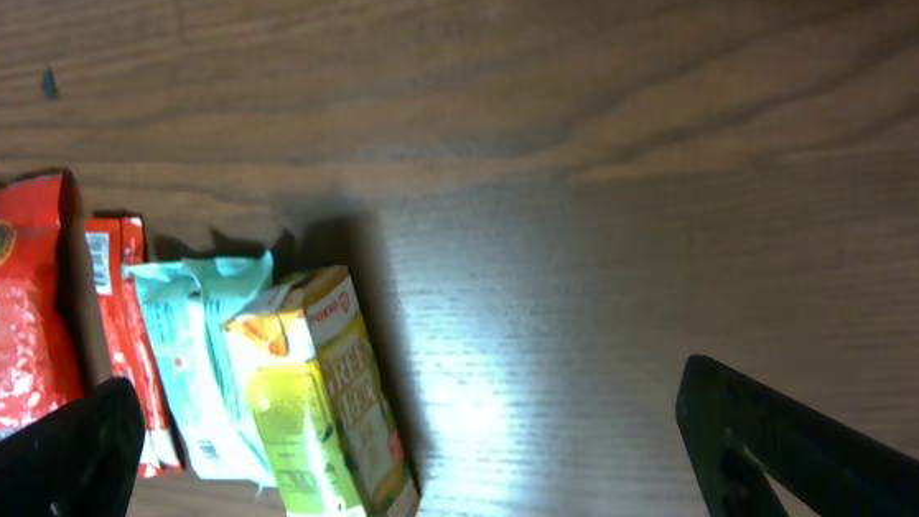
The approach-axis offset between the TCP and the pale green packet located at (205,395) is 126 millimetres.
The left-right offset of the pale green packet located at (205,395) with respect to the end effector is 93 millimetres left.
The TCP must translate sideways to align with the package located at (298,344), by 38 millimetres left.
The fingertips would come level with the package located at (298,344) after a forward move of 98 millimetres.
